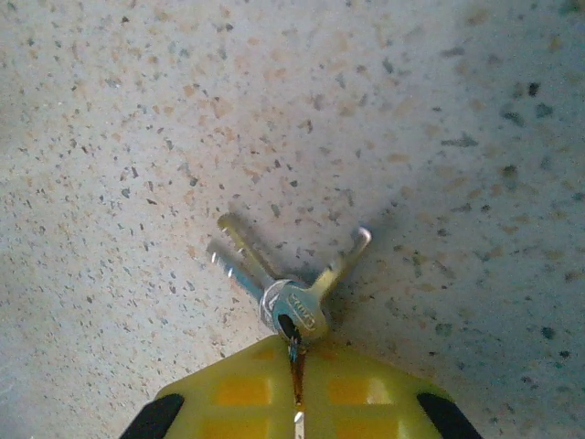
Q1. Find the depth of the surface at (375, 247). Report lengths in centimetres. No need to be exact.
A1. 8 cm

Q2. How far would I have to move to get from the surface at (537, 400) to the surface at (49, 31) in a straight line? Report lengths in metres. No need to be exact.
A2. 0.15 m

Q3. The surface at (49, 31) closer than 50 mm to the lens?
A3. no

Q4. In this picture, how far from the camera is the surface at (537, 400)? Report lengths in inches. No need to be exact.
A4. 3 in

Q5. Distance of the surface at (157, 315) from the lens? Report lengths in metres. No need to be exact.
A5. 0.13 m

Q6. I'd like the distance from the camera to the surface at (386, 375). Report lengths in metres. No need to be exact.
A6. 0.07 m

